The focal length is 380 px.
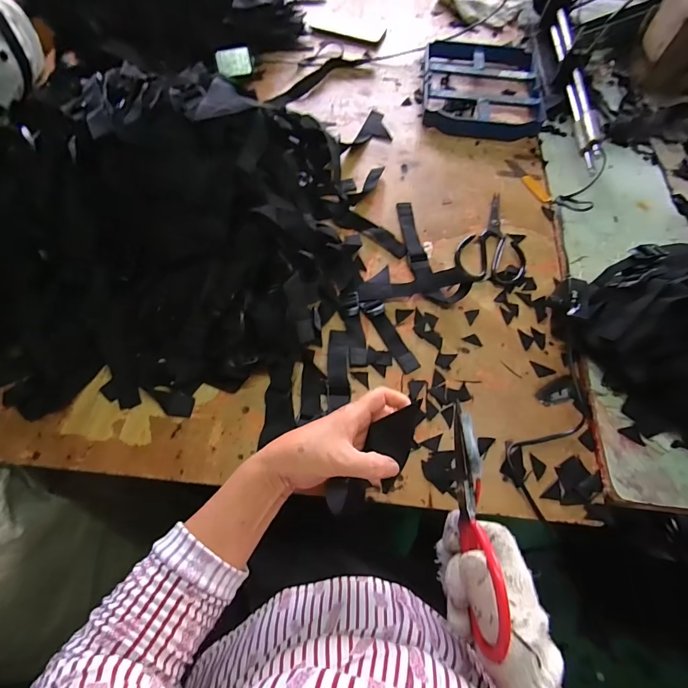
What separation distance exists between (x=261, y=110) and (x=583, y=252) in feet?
1.670

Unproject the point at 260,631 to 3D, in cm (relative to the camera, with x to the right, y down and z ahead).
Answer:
(-8.1, 27.9, 37.1)

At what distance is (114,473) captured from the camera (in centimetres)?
45.0

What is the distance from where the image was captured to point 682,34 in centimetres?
68.4

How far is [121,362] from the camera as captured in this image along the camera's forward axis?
1.627 ft

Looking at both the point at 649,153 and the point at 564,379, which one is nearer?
the point at 564,379

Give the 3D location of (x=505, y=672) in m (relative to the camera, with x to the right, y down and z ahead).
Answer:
(0.125, 0.254, 0.295)

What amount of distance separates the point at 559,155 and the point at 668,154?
196mm

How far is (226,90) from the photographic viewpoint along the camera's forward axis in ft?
1.523

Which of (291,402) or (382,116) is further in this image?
(382,116)

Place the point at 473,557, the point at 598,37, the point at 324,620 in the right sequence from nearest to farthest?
the point at 473,557 → the point at 324,620 → the point at 598,37

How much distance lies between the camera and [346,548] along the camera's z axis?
533 millimetres

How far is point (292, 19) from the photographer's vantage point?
0.823 m

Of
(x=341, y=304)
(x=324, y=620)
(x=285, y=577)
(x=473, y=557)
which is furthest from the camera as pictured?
(x=341, y=304)

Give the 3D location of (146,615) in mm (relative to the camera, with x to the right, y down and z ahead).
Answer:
(-149, 205, 289)

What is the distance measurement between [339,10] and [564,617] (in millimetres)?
1586

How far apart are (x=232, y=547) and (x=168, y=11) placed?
951 mm

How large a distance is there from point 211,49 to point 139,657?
0.922m

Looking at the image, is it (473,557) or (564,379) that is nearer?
(473,557)

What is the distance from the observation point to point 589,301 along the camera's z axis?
526mm

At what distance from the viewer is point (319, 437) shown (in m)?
0.336

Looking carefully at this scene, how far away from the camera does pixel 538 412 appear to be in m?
0.495

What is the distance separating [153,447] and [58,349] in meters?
0.182
